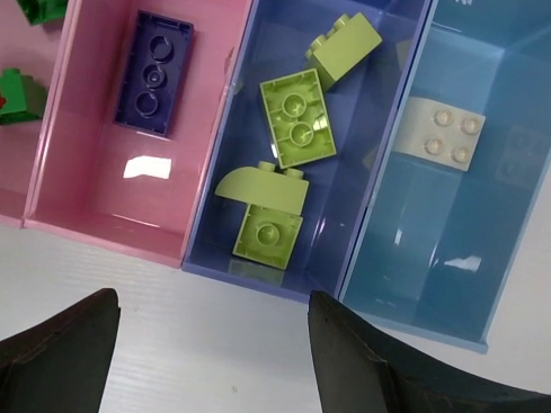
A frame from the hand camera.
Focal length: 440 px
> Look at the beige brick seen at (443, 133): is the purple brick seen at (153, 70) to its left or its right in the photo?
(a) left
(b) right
a
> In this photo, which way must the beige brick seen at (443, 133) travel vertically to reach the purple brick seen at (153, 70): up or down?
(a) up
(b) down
a
